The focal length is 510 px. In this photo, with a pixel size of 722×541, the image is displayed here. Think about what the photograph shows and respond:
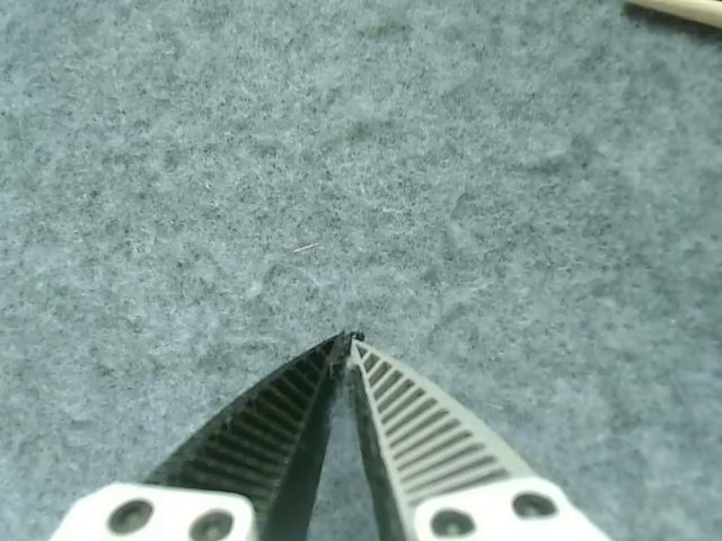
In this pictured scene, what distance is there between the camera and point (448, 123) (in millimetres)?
141

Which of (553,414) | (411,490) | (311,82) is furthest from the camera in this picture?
(311,82)

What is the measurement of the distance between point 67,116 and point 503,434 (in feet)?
0.528

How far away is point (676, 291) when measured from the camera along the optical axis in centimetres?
12.7

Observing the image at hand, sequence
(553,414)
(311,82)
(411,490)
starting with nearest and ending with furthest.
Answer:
(411,490) → (553,414) → (311,82)

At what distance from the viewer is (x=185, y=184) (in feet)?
0.499

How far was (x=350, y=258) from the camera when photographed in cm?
14.1

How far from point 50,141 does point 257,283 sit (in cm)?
8.4

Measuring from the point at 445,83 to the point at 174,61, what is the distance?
8.3cm

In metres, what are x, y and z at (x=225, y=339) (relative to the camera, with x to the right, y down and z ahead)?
(-0.038, 0.020, 0.144)

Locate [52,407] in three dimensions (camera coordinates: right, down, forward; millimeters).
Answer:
(-91, 41, 151)

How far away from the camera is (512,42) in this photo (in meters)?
0.140

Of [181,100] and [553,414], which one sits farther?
[181,100]

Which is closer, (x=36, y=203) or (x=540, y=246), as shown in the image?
(x=540, y=246)

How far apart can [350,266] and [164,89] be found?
8.1 cm

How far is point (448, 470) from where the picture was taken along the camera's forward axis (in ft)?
0.272

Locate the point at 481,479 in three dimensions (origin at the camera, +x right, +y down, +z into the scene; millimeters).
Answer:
(19, 33, 81)

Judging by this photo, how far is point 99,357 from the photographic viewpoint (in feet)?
0.494

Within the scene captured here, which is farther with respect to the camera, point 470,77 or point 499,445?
point 470,77

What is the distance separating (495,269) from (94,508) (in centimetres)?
10.2

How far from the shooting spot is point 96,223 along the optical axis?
156 mm

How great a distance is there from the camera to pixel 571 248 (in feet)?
0.433

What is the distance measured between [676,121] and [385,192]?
0.251 ft
